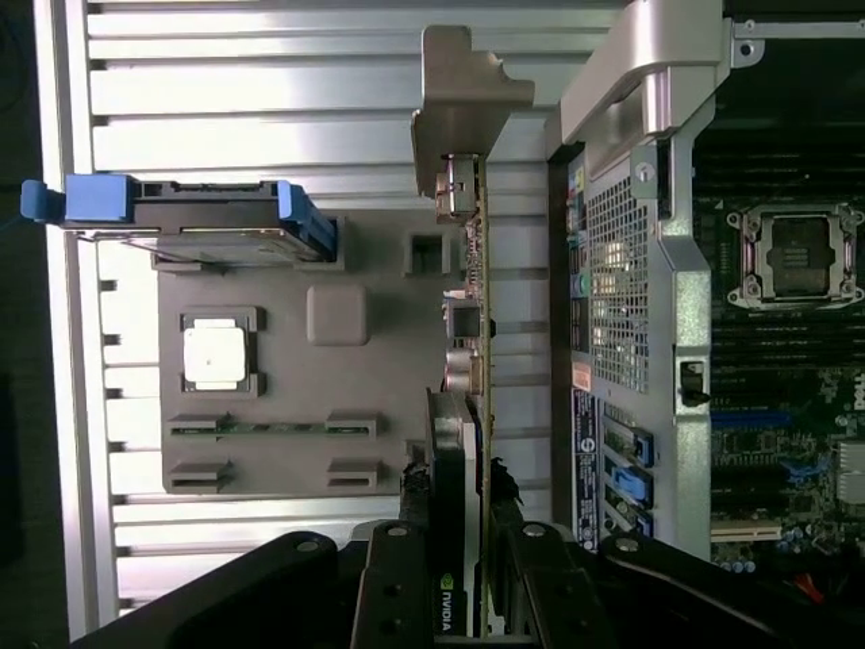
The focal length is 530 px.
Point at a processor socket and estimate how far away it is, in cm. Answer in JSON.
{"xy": [798, 246], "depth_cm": 37.9}
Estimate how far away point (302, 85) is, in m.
0.387
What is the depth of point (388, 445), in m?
0.393
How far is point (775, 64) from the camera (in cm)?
25.8
